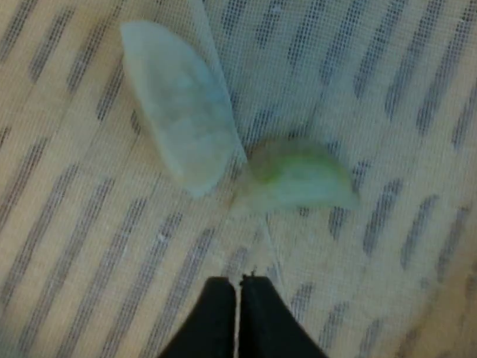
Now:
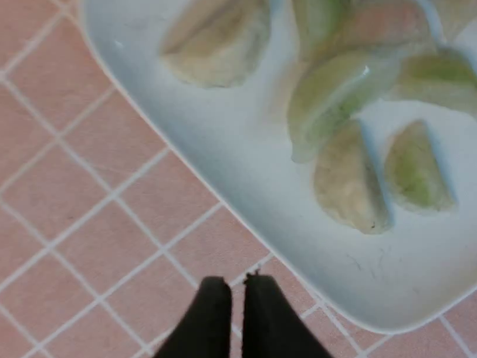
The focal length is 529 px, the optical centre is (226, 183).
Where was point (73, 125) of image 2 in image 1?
out of view
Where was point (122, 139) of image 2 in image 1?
out of view
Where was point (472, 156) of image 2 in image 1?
out of view
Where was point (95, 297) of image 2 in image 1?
out of view
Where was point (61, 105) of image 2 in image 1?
out of view
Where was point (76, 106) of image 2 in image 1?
out of view
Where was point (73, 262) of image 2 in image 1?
out of view
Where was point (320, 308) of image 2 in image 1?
out of view
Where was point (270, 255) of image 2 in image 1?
out of view
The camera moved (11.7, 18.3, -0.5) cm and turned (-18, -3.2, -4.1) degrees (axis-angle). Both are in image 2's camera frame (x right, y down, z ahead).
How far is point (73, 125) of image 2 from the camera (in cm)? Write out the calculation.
Same point in image 1: out of view, so can't triangulate
Depth ≈ 27.1 cm
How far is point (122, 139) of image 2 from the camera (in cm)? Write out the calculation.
Same point in image 1: out of view, so can't triangulate
Depth ≈ 27.3 cm
